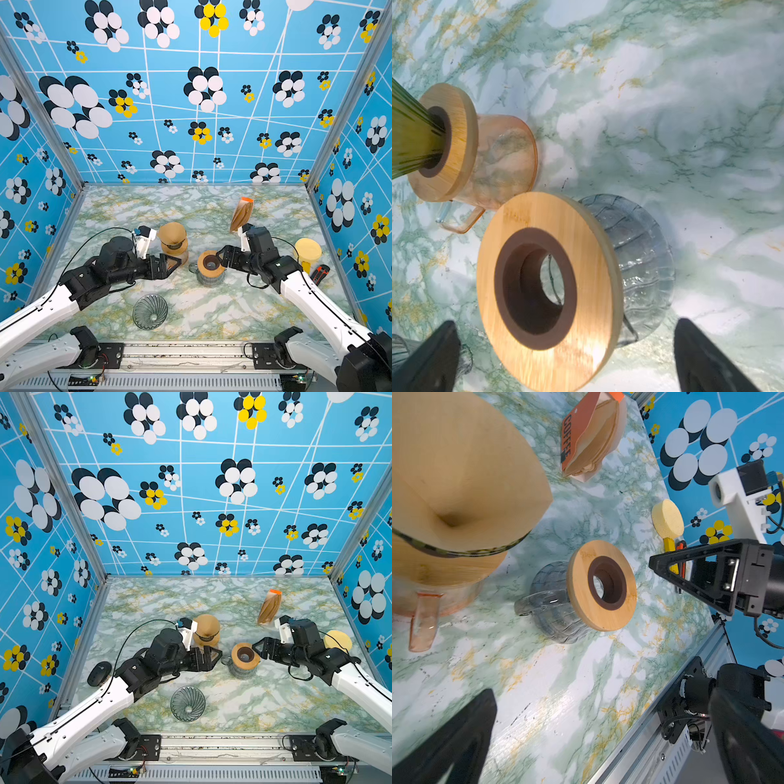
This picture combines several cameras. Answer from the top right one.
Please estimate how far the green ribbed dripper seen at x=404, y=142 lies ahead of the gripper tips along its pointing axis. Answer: 12 cm
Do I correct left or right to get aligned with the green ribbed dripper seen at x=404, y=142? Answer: Left
